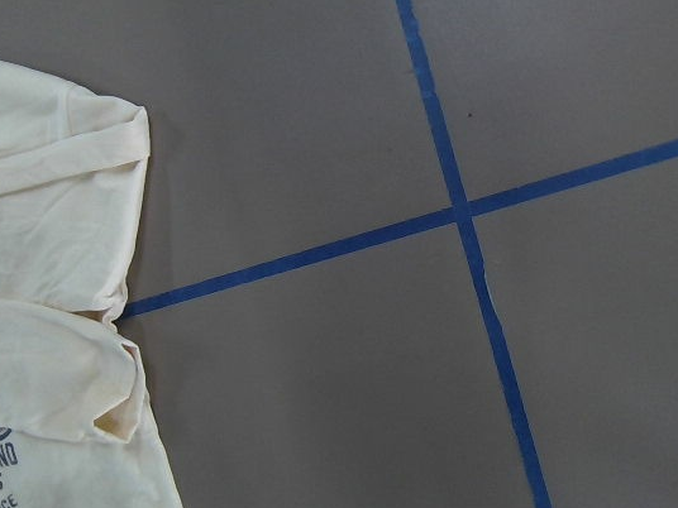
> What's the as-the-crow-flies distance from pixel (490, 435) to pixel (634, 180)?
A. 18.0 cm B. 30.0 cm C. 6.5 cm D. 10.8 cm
A
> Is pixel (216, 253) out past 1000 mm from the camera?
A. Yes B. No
B
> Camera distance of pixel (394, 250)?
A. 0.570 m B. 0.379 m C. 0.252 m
B
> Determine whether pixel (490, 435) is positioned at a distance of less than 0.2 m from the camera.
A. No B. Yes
A
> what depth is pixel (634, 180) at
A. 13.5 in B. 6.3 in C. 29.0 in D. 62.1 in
A
